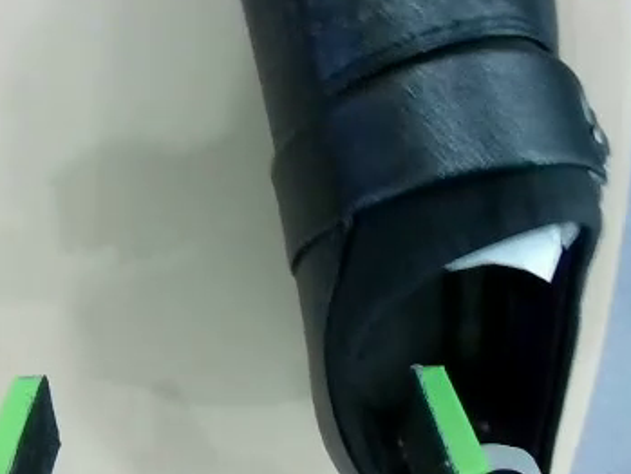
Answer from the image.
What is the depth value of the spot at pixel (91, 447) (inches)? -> About 10 in.
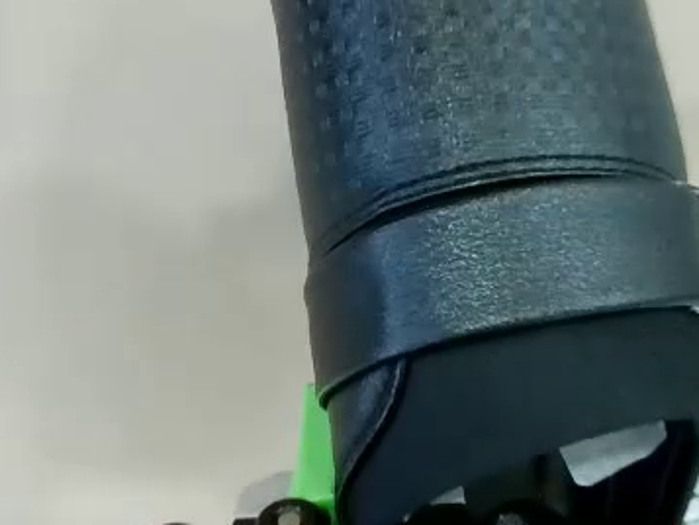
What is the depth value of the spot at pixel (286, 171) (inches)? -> About 11 in.
